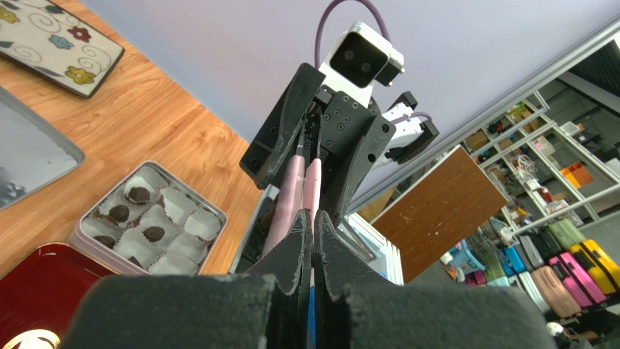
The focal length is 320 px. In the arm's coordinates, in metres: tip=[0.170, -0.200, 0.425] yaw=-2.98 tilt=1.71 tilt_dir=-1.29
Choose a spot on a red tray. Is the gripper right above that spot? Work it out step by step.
Red tray: pixel (46, 284)
Where the gripper would land: below the image
Error right in the image ≈ -0.087 m
Error up in the image ≈ 0.112 m
Image right, in the arm's axes = (cos(yaw), sin(yaw)) = (cos(-2.98), sin(-2.98)) = (-0.987, -0.161)
Image up, in the arm's axes = (-sin(yaw), cos(yaw)) = (0.161, -0.987)
Move = error right × image right + error up × image up = -0.087 × (-0.987, -0.161) + 0.112 × (0.161, -0.987) = (0.104, -0.097) m
New position = tip + move = (0.170, -0.200) + (0.104, -0.097) = (0.274, -0.297) m
Length of the move = √(0.104² + (-0.097)²) = 0.142 m
Lined up (within 0.02 m)? 0.142 ≥ 0.02, so no
